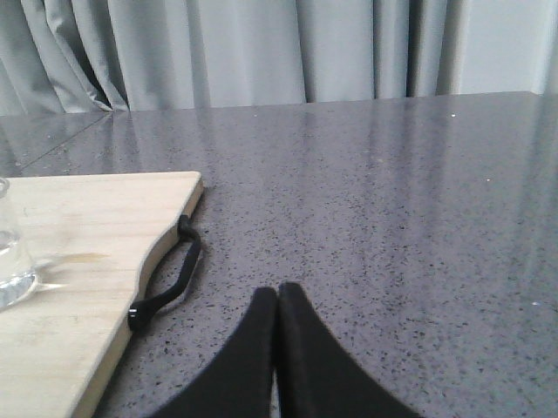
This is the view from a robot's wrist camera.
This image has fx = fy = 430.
* **camera-to-point x=149, y=368 distance:** 8 in
* **straight-line distance point x=37, y=202 to point x=149, y=368:** 8 in
* **distance between point x=308, y=329 and point x=534, y=298:** 8 in
* **camera-to-point x=255, y=189 distance:** 15 in
